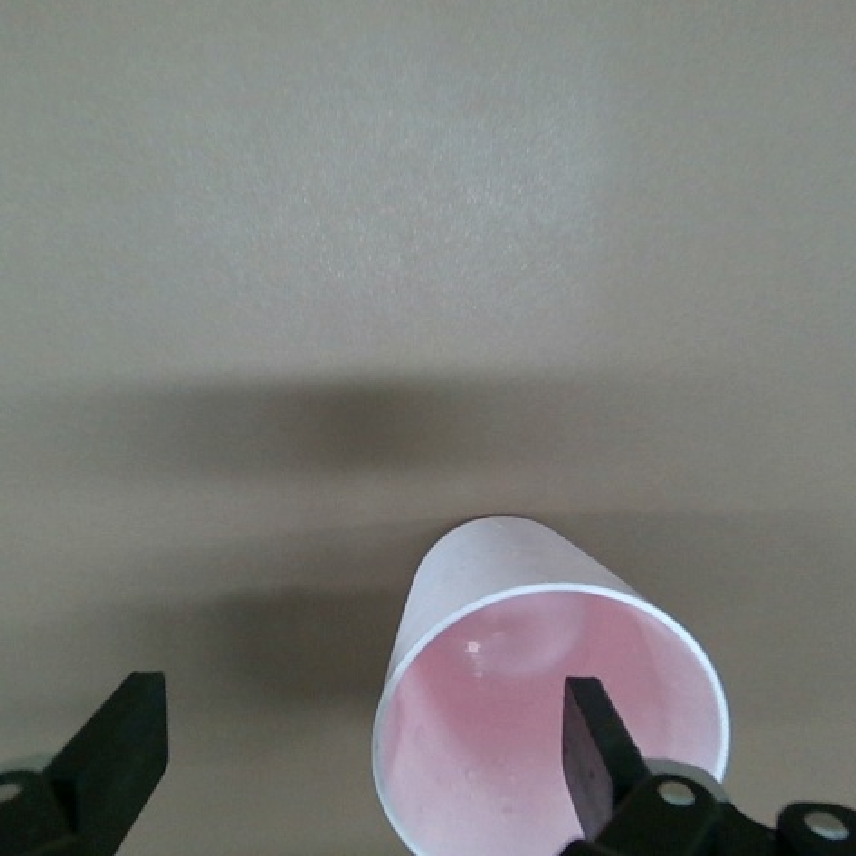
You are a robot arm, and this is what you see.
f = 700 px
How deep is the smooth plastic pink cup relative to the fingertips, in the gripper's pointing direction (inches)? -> 2.5
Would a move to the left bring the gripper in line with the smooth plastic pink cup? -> No.
